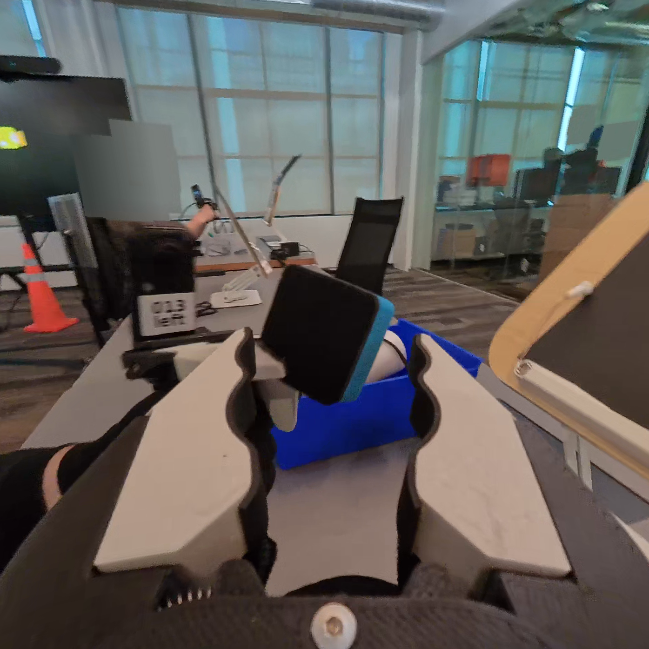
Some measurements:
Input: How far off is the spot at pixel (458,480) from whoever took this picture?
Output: approx. 7.1 centimeters
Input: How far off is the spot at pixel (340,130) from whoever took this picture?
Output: approx. 519.8 centimeters
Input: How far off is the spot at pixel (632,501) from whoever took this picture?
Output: approx. 36.6 centimeters
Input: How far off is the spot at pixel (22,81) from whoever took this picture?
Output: approx. 309.7 centimeters
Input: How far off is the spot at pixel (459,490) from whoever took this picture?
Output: approx. 6.9 centimeters
